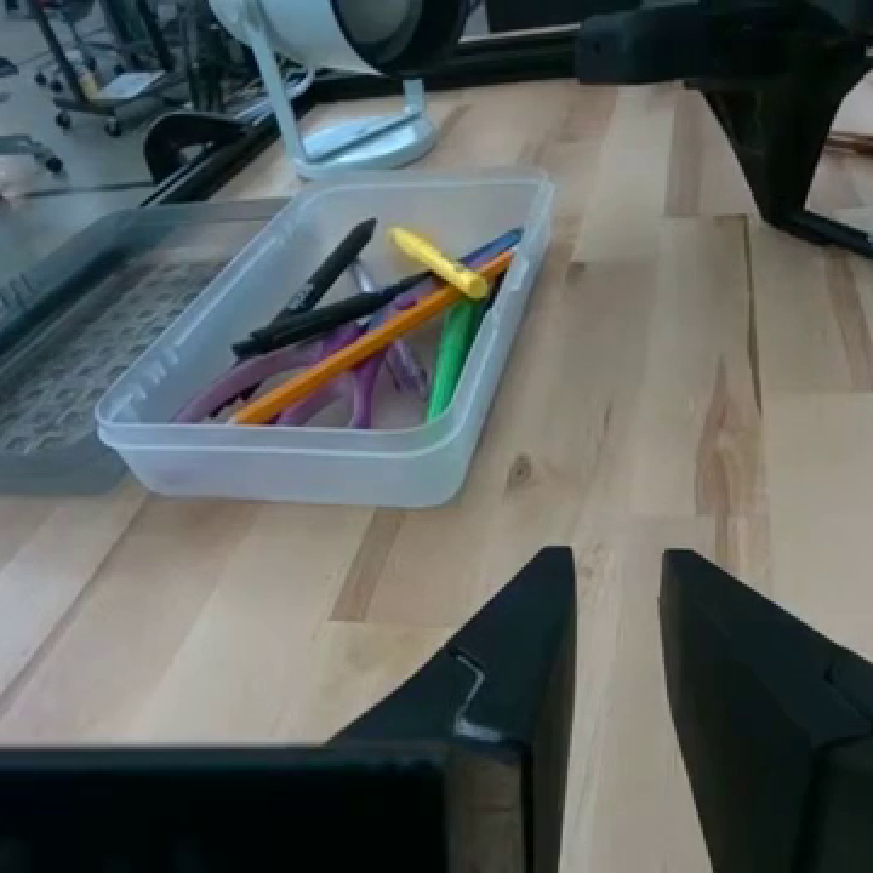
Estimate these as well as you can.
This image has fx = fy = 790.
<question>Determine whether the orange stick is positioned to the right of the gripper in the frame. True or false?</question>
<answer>False</answer>
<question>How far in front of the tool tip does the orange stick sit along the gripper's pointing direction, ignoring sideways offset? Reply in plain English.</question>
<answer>Around 19.1 cm forward.</answer>
